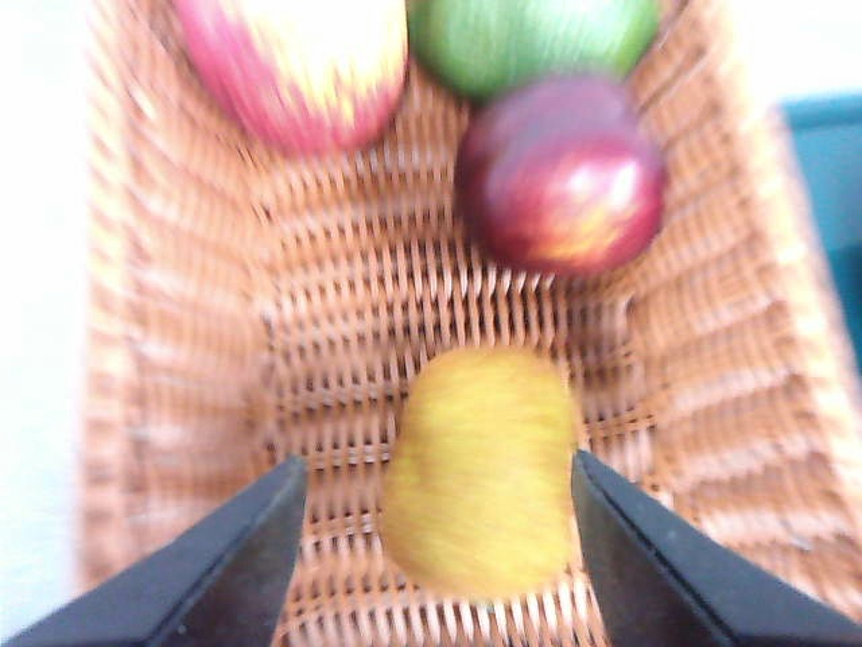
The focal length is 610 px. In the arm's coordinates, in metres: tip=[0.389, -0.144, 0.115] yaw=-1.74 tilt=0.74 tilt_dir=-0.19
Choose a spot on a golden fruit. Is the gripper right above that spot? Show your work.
Golden fruit: at (478, 472)
Spot straight below the gripper: (442, 494)
Offset right in the image ≈ 0.009 m
Offset up in the image ≈ 0.006 m
Image right, in the arm's axes = (cos(yaw), sin(yaw)) = (cos(-1.74), sin(-1.74)) = (-0.168, -0.986)
Image up, in the arm's axes = (-sin(yaw), cos(yaw)) = (0.986, -0.168)
Move = offset right * image right + offset up * image up = 0.009 * (-0.168, -0.986) + 0.006 * (0.986, -0.168) = (0.004, -0.010) m
New position = tip + move = (0.389, -0.144) + (0.004, -0.010) = (0.393, -0.154) m
Distance to move = sqrt(0.004^2 + (-0.010)^2) = 0.011 m
Lined up (within 0.02 m)? 0.011 < 0.02, so yes
